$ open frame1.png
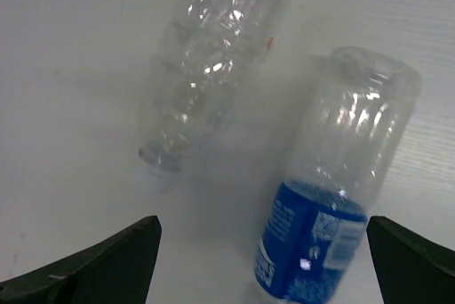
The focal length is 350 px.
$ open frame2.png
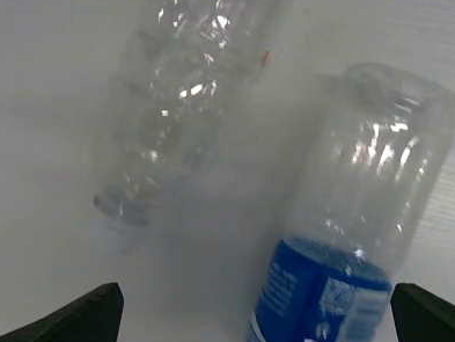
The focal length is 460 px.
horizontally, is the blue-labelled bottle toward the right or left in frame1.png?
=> Right
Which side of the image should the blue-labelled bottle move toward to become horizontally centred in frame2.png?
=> Left
